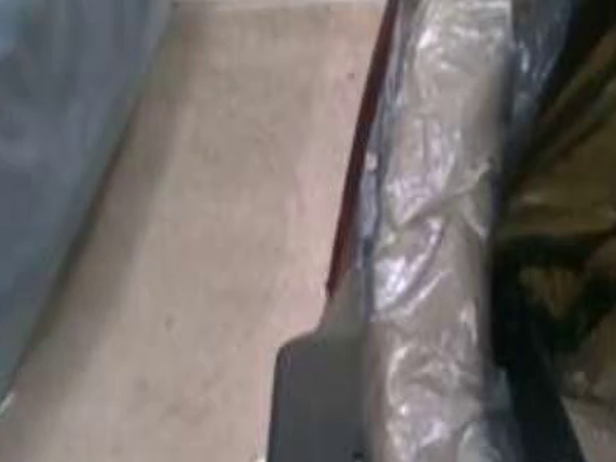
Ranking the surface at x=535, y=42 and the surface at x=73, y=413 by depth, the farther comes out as the surface at x=73, y=413.
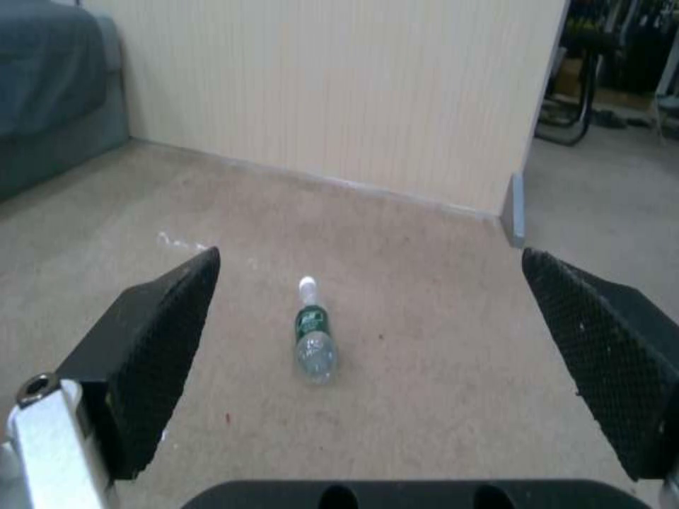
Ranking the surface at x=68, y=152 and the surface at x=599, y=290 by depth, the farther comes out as the surface at x=68, y=152.
